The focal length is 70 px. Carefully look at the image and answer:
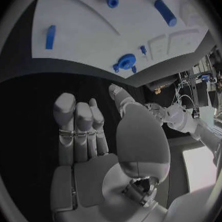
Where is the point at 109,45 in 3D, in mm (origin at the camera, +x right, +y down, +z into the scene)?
(-1, -122, 135)

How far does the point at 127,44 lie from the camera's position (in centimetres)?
14.1

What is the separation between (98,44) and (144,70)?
30.1cm

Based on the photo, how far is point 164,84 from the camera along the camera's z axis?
1110 mm

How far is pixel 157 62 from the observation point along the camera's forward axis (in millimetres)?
241

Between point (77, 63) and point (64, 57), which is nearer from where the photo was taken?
point (64, 57)

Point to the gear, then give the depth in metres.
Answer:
[126,61], 0.190 metres

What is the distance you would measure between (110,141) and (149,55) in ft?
2.717

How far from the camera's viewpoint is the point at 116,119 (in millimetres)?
1008

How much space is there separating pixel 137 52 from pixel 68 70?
0.215 m

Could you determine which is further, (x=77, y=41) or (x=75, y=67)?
(x=75, y=67)

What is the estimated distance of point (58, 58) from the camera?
0.111m

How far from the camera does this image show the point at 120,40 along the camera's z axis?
0.411 feet

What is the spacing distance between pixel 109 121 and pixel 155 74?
672mm

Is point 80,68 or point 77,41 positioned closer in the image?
point 77,41

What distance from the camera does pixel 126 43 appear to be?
5.40 inches

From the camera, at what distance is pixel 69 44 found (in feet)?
0.315

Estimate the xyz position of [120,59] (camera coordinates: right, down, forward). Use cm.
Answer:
(2.9, -12.7, 19.0)
